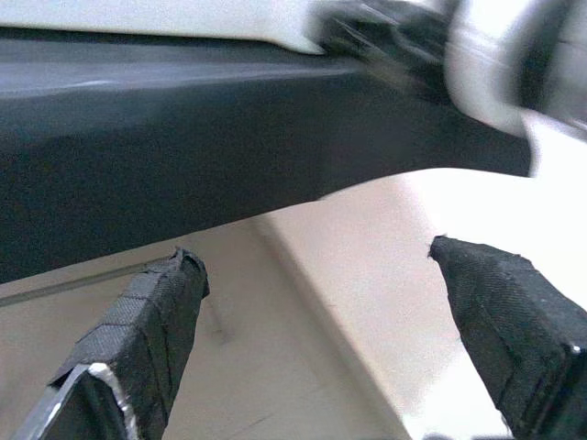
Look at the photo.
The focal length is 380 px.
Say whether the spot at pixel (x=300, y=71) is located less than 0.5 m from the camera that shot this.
yes
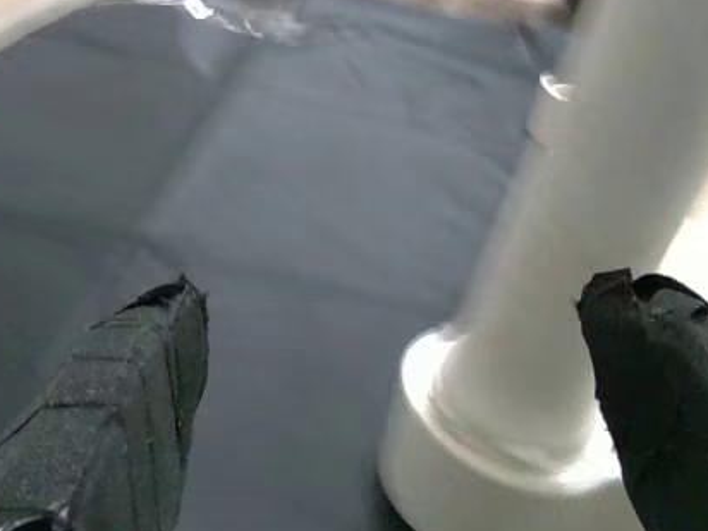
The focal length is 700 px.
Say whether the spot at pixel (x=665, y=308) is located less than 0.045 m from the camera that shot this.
no
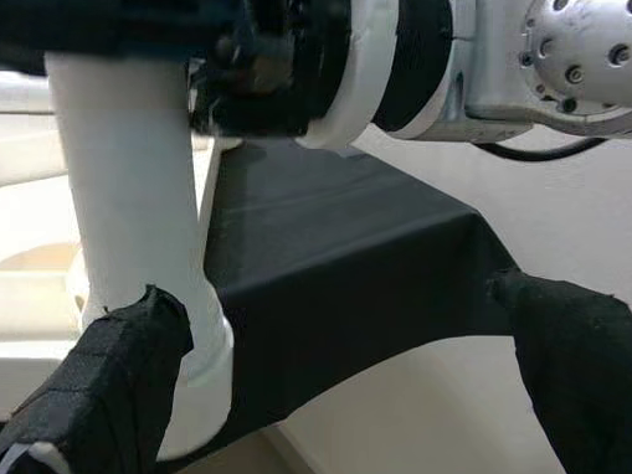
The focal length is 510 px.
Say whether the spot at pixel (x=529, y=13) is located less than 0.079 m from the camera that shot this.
no
